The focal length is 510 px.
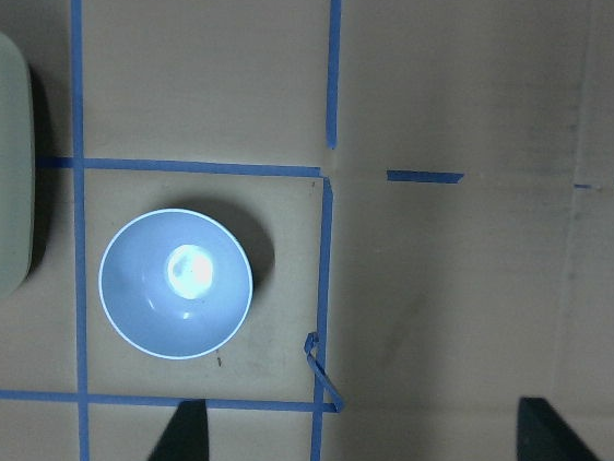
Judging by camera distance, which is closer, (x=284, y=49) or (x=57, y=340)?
(x=284, y=49)

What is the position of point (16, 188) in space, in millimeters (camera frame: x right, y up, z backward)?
(-264, 38, -470)

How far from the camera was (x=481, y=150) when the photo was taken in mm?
474

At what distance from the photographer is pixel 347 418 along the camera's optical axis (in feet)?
1.717

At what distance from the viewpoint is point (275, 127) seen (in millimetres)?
480

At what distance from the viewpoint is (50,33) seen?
47.4 cm

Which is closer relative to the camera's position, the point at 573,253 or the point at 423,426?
the point at 573,253

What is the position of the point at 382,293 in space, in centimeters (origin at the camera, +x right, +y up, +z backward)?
(7.5, -6.2, -50.1)

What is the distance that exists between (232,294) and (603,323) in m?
0.371

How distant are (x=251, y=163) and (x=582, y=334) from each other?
371 mm

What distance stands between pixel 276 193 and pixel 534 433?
1.248 feet

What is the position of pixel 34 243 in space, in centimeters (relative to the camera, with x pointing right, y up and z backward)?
(-26.8, -1.2, -50.8)

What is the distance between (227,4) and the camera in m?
0.464

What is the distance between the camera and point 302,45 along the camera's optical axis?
467 millimetres

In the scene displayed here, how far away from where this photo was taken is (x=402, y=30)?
1.513 feet

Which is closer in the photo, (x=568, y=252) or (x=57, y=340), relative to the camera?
(x=568, y=252)

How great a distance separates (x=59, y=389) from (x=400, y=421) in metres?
0.351

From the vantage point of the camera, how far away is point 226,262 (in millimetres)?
495

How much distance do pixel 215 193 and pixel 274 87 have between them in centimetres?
11.6

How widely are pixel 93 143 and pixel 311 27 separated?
0.770 feet

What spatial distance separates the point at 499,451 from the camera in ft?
1.713
